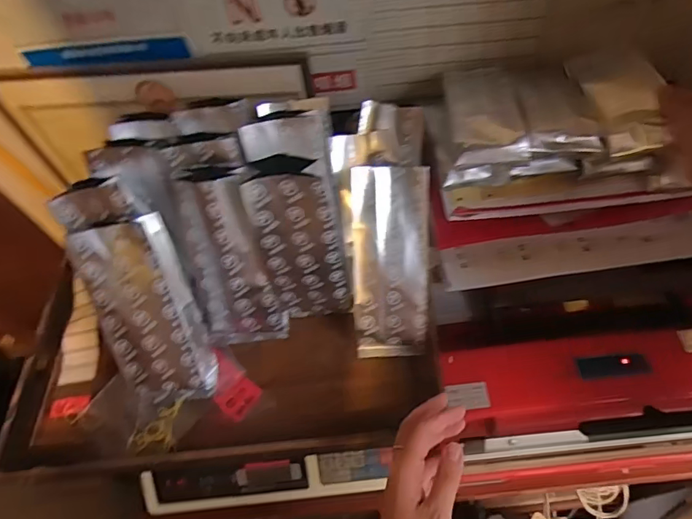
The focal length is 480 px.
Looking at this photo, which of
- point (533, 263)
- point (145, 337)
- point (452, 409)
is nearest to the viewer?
point (452, 409)

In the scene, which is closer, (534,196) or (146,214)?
(146,214)

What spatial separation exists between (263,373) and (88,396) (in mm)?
198

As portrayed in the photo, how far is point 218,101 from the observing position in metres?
0.542

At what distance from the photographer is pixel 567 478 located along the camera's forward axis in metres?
0.547

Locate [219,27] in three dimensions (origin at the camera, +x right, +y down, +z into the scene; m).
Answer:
(-0.156, -0.290, 0.618)

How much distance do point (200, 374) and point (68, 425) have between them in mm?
160

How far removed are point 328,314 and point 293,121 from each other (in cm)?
22.8

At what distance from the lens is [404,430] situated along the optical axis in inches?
16.33

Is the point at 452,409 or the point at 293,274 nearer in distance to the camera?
the point at 452,409

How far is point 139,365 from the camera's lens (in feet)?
1.719

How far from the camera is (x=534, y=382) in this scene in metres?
0.666

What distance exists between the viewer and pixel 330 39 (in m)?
0.624

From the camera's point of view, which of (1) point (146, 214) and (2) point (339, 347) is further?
(2) point (339, 347)

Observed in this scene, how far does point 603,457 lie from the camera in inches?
21.16

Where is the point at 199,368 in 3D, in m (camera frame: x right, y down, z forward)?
(-0.154, 0.116, 0.526)

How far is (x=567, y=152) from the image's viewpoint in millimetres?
496

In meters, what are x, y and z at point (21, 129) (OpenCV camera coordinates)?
(-0.453, -0.182, 0.721)

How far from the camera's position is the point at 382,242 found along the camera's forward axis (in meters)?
0.513

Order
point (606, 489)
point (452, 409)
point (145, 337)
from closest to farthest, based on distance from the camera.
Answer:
point (452, 409), point (145, 337), point (606, 489)

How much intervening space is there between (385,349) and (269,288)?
147mm

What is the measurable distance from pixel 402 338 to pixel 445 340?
0.170 meters

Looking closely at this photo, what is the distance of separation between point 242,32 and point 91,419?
0.491 m
